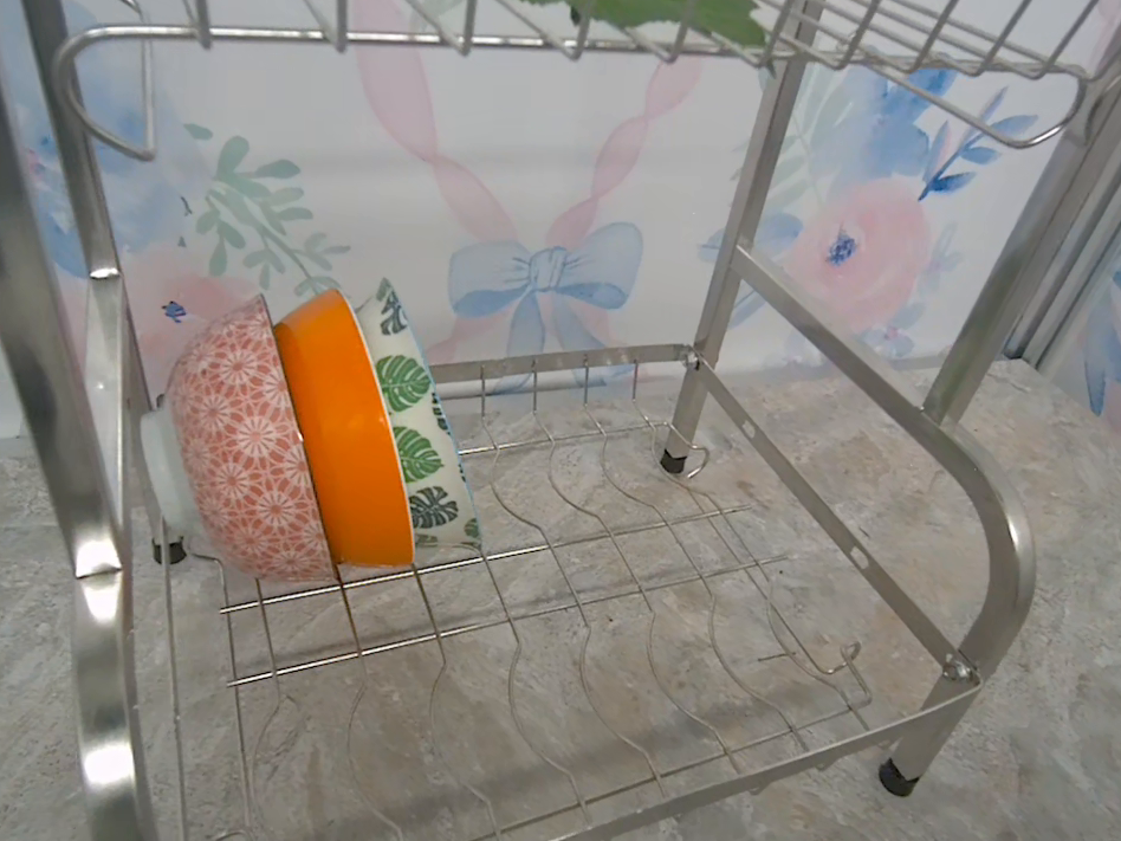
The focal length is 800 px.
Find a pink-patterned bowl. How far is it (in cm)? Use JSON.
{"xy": [233, 425], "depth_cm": 28.8}
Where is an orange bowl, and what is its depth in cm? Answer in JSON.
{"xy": [321, 341], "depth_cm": 30.7}
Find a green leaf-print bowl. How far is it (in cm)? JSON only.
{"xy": [446, 528], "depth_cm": 33.1}
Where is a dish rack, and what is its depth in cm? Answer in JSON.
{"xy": [501, 705], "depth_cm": 38.2}
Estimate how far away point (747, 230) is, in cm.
43.2
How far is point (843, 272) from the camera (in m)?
0.658
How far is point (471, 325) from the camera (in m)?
0.560
